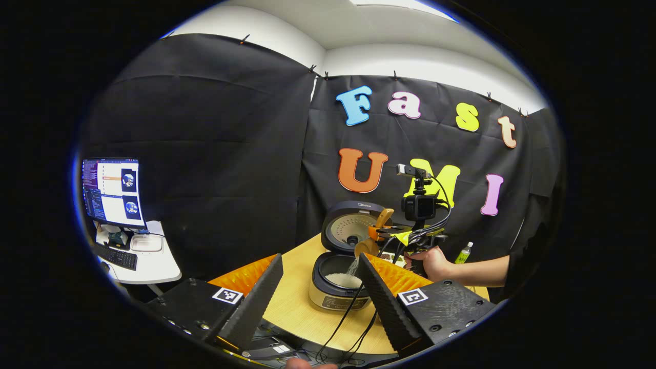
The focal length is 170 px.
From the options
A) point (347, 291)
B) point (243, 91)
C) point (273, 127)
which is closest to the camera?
point (347, 291)

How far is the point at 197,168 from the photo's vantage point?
2.033 feet

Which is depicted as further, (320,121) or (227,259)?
(320,121)

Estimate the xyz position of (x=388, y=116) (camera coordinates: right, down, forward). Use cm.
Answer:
(39.2, -52.2, 90.3)

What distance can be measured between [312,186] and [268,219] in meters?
0.391

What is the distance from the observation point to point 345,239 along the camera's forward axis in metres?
0.526

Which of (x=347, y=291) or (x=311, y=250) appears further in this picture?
(x=311, y=250)

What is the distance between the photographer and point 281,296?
407 mm

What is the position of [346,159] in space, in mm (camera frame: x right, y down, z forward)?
(123, -207, 1033)

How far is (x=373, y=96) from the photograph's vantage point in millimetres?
921

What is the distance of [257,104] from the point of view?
2.506 feet

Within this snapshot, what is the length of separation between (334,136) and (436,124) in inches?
27.09

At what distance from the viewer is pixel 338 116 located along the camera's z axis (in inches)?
40.53

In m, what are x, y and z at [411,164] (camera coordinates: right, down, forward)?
(0.512, -0.162, 0.885)

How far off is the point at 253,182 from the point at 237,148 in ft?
0.797

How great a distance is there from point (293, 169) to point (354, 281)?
830 millimetres

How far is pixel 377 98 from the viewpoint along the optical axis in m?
0.913

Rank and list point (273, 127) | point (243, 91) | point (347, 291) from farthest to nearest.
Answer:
1. point (273, 127)
2. point (243, 91)
3. point (347, 291)

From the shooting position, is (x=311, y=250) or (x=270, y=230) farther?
(x=270, y=230)

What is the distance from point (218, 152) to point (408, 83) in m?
1.278

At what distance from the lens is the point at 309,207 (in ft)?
3.740

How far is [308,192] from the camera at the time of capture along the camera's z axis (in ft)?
3.736

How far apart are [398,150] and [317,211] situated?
70.8 centimetres
